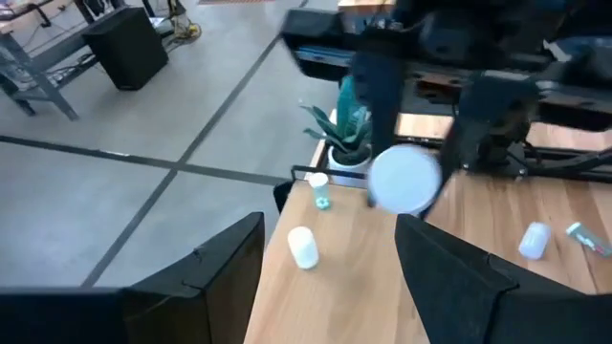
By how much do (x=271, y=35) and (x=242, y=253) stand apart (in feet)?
12.496

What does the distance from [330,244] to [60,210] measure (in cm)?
233.3

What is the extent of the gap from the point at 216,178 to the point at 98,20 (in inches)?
85.73

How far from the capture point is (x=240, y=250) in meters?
0.075

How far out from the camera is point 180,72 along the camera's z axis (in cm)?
317.5

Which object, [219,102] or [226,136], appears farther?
[219,102]

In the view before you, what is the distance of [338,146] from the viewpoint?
2.029ft

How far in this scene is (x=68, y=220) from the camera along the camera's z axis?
1.980 m

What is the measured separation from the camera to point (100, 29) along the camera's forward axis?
269.6cm

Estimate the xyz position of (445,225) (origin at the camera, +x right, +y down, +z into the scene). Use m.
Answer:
(0.269, 0.101, 0.605)

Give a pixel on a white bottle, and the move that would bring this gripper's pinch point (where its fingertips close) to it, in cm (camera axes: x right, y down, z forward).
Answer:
[303, 246], offset (-1.6, 7.2, 28.5)

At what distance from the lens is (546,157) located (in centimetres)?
65.1

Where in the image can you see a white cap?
(404, 179)

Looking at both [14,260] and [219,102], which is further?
[219,102]

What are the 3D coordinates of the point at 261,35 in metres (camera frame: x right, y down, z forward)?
(-0.532, -1.595, 3.544)

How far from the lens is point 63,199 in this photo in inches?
83.66

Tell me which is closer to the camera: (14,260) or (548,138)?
(548,138)

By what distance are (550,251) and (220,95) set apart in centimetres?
266.7

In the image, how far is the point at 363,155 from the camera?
2.111 ft
